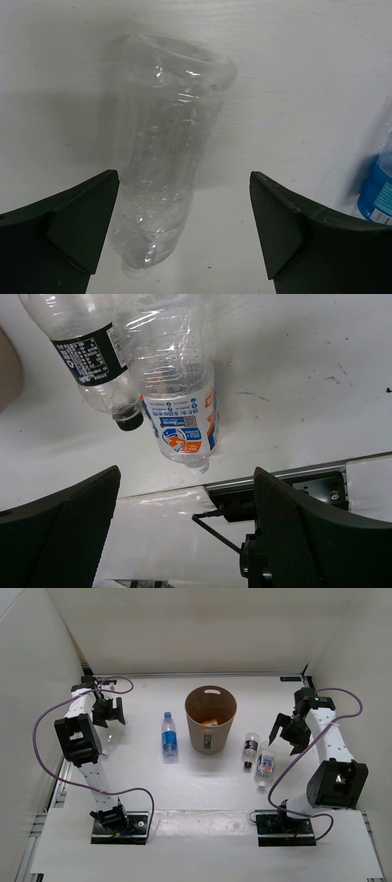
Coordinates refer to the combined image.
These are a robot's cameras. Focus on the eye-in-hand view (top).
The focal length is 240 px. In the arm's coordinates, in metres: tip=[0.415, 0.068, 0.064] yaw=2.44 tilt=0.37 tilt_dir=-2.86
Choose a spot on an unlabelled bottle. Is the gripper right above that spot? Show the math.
Unlabelled bottle: pixel (165, 147)
Going straight down, the gripper lands at: (171, 133)
Error right in the image ≈ -0.005 m
Error up in the image ≈ -0.012 m
Image right, in the arm's axes = (cos(yaw), sin(yaw)) = (cos(2.44), sin(2.44)) = (-0.764, 0.645)
Image up, in the arm's axes = (-sin(yaw), cos(yaw)) = (-0.645, -0.764)
Move = error right × image right + error up × image up = -0.005 × (-0.764, 0.645) + (-0.012) × (-0.645, -0.764) = (0.012, 0.006) m
New position = tip + move = (0.415, 0.068) + (0.012, 0.006) = (0.427, 0.074) m
Distance to move = √(0.012² + 0.006²) = 0.013 m
Lined up (within 0.02 m)? 0.013 < 0.02, so yes
